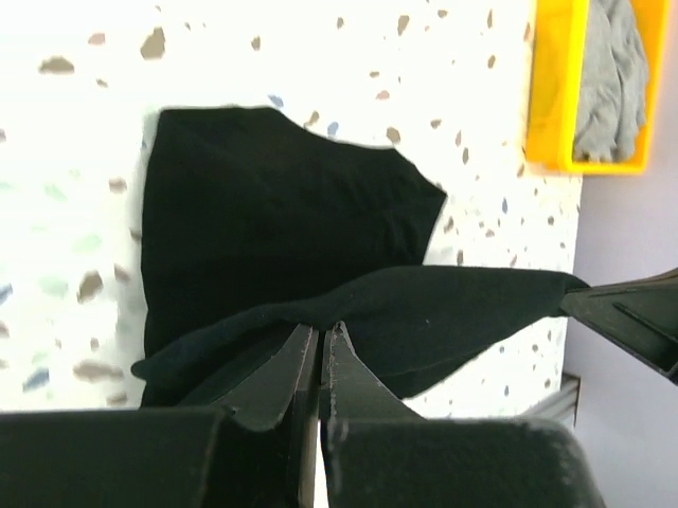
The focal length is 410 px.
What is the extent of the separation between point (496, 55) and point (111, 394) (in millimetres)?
505

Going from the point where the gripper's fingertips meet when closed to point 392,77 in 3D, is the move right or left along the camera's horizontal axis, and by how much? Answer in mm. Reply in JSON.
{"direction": "right", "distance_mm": 52}

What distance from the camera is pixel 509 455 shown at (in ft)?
0.102

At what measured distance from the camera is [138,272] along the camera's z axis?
28.3 cm

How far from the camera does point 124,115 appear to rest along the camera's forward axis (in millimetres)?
263

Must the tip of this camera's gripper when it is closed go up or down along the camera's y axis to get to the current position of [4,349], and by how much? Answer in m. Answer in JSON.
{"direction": "down", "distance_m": 0.031}

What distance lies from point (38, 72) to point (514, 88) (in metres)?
0.476

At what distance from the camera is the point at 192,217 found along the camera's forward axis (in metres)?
0.293

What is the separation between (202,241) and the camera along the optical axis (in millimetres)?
300

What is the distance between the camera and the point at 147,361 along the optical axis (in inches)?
10.95

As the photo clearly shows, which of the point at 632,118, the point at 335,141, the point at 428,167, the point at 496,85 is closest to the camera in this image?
the point at 335,141

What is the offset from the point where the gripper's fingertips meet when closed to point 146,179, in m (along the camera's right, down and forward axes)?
(-0.125, -0.077, 0.126)

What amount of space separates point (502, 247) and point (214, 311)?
0.384 m

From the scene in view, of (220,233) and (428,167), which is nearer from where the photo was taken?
(220,233)

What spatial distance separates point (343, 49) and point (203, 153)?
0.157 meters

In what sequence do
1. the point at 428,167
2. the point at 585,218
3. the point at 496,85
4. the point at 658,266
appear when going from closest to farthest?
the point at 428,167 < the point at 496,85 < the point at 658,266 < the point at 585,218

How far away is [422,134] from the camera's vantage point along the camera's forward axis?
422 mm

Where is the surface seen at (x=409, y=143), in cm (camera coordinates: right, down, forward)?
(6.4, -11.4, 41.3)

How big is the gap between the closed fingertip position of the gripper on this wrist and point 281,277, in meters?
0.202

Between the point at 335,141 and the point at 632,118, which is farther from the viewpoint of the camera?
the point at 632,118

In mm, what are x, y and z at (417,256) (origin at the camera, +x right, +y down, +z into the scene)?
(77, -1, 440)

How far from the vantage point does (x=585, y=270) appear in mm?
709

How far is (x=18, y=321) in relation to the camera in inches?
9.74

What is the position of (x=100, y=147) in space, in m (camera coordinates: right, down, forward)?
(-0.155, -0.069, 0.258)

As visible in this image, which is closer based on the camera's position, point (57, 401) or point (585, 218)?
point (57, 401)

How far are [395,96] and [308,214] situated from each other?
146 mm

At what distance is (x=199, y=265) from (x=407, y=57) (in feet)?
0.898
